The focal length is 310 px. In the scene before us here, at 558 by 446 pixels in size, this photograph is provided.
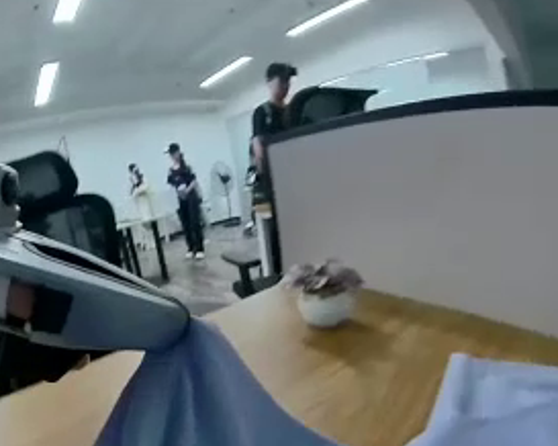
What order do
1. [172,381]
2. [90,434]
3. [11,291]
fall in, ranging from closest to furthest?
[11,291] → [172,381] → [90,434]

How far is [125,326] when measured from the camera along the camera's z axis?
3.64 inches

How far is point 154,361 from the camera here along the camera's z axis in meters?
0.102

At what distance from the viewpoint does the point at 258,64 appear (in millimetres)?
5836

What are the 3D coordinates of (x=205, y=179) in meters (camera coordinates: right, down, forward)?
(-1.382, -0.892, 6.168)

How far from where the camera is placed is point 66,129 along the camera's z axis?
4.559 m

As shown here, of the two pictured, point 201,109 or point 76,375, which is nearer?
point 76,375

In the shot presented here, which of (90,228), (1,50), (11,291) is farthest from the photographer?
(1,50)

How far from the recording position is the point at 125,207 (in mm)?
3241

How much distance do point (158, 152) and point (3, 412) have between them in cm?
591.7

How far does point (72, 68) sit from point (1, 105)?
4.509 feet

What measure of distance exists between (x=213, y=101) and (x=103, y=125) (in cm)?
236.4

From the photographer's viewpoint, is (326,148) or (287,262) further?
(287,262)

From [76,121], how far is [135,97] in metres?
1.198

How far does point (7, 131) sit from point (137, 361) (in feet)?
18.834

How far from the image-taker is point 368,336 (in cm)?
35.8

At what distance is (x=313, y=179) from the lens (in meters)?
0.535

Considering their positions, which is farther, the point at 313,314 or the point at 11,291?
the point at 313,314

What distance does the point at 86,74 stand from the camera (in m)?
4.593

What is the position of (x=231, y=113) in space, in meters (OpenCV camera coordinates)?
(-0.843, -2.235, 6.519)

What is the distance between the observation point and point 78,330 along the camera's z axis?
82mm

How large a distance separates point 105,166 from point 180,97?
6.768 feet

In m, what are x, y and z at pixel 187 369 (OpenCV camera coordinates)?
(-0.033, 0.057, 0.109)
